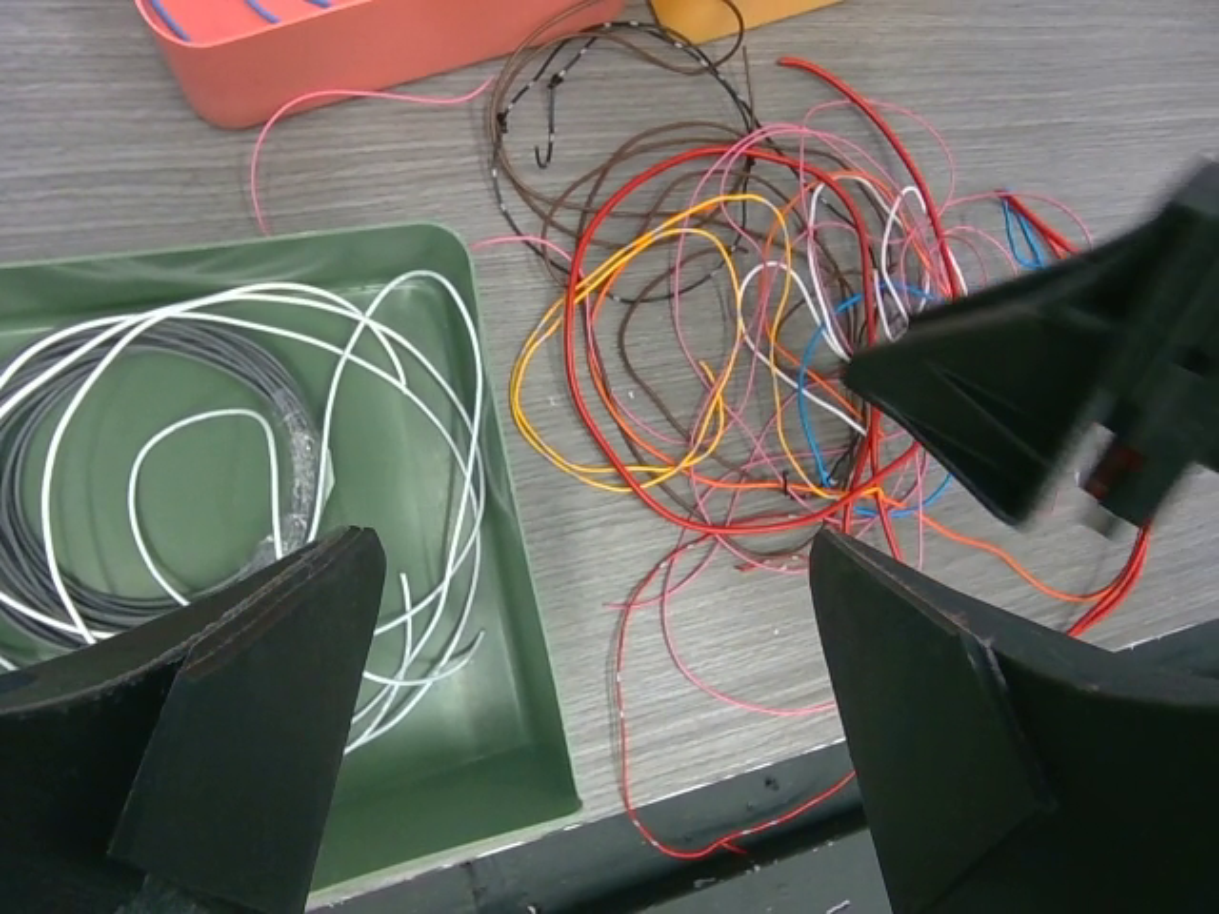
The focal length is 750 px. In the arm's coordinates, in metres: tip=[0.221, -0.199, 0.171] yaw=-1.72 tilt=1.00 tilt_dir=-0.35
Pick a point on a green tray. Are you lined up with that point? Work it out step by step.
Green tray: pixel (477, 766)
Going straight down, the gripper lands at: (479, 540)
Offset right in the picture ≈ 0.001 m
Offset up in the picture ≈ -0.086 m
Picture right, in the arm's axes = (cos(yaw), sin(yaw)) = (cos(-1.72), sin(-1.72)) = (-0.149, -0.989)
Picture up, in the arm's axes = (-sin(yaw), cos(yaw)) = (0.989, -0.149)
Move = offset right × picture right + offset up × picture up = 0.001 × (-0.149, -0.989) + (-0.086) × (0.989, -0.149) = (-0.085, 0.012) m
Goal = tip + move = (0.221, -0.199) + (-0.085, 0.012) = (0.136, -0.187) m
Distance to move = √((-0.085)² + 0.012²) = 0.086 m
Lined up (within 0.02 m)? 0.086 ≥ 0.02, so no
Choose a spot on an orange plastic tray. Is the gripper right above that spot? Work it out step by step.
Orange plastic tray: pixel (239, 65)
Going straight down, the gripper lands at: (479, 540)
Offset right in the picture ≈ -0.085 m
Offset up in the picture ≈ 0.150 m
Picture right, in the arm's axes = (cos(yaw), sin(yaw)) = (cos(-1.72), sin(-1.72)) = (-0.149, -0.989)
Picture up, in the arm's axes = (-sin(yaw), cos(yaw)) = (0.989, -0.149)
Move = offset right × picture right + offset up × picture up = -0.085 × (-0.149, -0.989) + 0.150 × (0.989, -0.149) = (0.161, 0.062) m
Goal = tip + move = (0.221, -0.199) + (0.161, 0.062) = (0.382, -0.137) m
Distance to move = √(0.161² + 0.062²) = 0.173 m
Lined up (within 0.02 m)? 0.173 ≥ 0.02, so no
